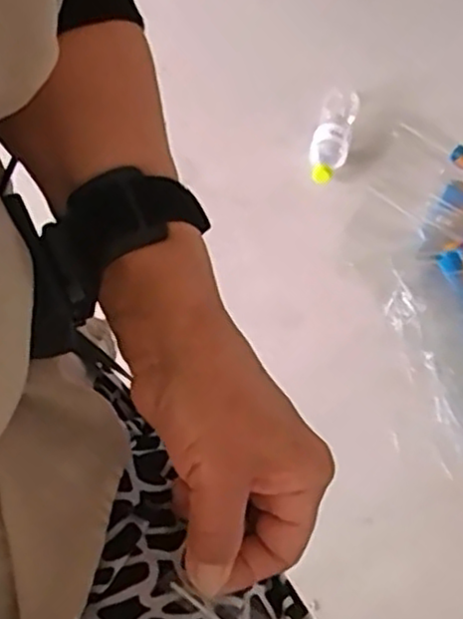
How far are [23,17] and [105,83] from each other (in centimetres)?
6.1

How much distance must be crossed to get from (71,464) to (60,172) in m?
0.12

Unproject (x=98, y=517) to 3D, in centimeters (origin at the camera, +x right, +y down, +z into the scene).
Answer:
(-5.7, 9.0, 29.5)

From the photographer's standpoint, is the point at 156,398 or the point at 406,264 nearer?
the point at 156,398

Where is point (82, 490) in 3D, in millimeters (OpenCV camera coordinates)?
(-64, 78, 295)

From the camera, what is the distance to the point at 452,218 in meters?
0.80

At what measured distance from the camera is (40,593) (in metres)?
0.27

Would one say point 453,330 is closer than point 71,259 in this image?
No

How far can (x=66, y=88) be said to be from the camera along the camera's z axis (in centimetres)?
30.1

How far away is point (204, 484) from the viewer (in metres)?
0.26

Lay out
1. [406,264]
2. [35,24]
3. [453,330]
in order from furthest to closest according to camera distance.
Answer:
1. [406,264]
2. [453,330]
3. [35,24]

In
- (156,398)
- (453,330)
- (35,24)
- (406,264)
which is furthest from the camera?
(406,264)

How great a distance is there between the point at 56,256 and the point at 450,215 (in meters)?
0.59

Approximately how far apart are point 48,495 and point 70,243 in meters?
0.11

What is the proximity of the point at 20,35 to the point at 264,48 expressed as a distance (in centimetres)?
138.9

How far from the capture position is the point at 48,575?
0.28 metres

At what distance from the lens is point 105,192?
297 millimetres

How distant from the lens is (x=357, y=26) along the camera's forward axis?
5.473ft

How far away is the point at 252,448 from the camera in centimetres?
26.5

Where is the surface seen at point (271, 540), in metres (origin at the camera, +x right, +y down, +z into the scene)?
(0.017, 0.098, 0.289)

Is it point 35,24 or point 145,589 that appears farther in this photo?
point 145,589

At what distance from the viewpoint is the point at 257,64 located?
1525 millimetres

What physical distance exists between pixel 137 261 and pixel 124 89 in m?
0.08
